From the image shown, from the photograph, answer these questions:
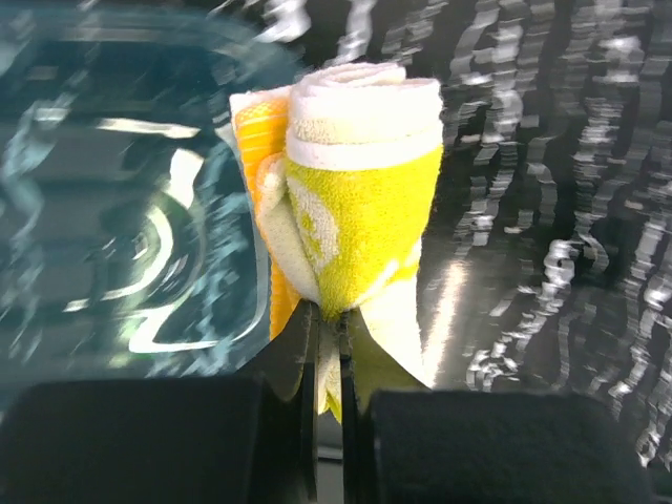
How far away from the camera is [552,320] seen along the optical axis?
38.6 centimetres

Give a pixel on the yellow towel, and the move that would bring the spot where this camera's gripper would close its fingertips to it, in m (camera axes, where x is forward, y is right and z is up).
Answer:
(362, 200), offset (-0.042, 0.009, 0.034)

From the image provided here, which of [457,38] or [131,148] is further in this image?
[457,38]

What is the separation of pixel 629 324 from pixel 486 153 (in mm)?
239

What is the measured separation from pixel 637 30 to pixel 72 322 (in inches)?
20.62

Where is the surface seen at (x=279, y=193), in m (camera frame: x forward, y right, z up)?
(0.119, -0.017, 0.018)

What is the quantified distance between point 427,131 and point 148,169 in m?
0.24

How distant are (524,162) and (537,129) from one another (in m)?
0.03

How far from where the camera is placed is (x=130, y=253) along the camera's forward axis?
290 mm

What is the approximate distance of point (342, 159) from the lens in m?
0.10

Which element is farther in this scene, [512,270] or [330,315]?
[512,270]

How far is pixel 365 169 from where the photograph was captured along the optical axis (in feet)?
0.34

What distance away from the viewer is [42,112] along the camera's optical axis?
0.869 feet

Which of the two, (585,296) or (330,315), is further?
(585,296)

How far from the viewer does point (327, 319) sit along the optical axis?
12.8 centimetres

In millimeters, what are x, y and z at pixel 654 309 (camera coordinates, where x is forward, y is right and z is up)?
(414, 324, -55)

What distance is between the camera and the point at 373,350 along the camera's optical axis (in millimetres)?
96

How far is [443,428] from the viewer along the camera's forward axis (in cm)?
4.2
